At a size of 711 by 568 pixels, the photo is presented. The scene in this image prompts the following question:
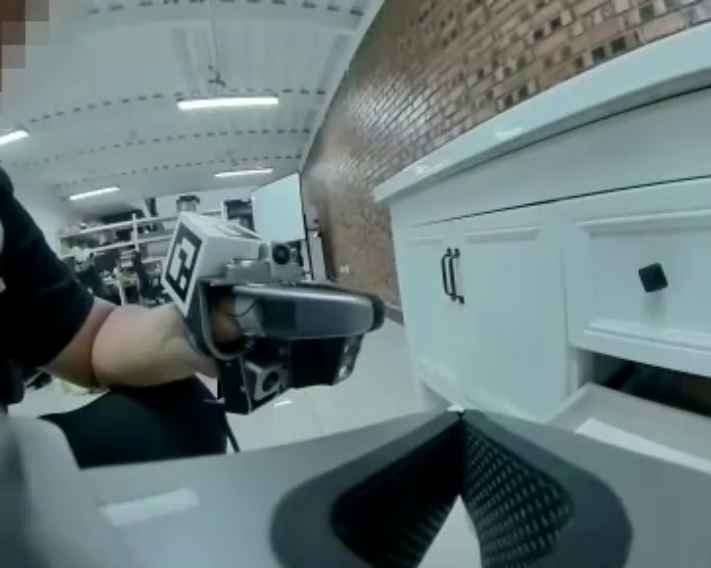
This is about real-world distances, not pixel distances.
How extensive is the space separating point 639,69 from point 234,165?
528.3 centimetres

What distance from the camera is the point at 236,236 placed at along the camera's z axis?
0.256 metres

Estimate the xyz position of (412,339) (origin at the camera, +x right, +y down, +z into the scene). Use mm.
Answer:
(175, 181, 937)

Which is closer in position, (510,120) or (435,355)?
(510,120)

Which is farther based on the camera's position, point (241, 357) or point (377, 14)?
point (377, 14)

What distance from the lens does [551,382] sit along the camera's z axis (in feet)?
1.330

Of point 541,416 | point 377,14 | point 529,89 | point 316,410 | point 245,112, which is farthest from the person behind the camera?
point 245,112

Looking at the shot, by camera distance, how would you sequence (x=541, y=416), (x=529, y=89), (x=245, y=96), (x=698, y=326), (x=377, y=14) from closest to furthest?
(x=698, y=326) < (x=541, y=416) < (x=529, y=89) < (x=377, y=14) < (x=245, y=96)

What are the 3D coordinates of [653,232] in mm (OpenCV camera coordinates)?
(311, -55, 207)

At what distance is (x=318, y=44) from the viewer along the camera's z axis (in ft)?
8.422

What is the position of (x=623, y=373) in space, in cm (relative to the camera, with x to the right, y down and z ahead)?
(49.4, 18.7, 40.0)

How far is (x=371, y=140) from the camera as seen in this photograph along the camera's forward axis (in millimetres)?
2197

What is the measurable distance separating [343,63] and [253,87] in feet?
4.303

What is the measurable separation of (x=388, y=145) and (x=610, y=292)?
189.1 centimetres

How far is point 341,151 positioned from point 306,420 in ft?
8.708

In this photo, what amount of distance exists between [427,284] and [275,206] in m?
3.601

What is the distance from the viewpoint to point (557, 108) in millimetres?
267

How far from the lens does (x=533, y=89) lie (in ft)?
2.390

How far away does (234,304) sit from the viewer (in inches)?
8.84

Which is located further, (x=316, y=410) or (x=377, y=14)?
(x=377, y=14)

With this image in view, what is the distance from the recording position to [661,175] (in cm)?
18.6

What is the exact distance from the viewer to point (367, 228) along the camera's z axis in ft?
8.468

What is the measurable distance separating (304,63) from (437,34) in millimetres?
2287
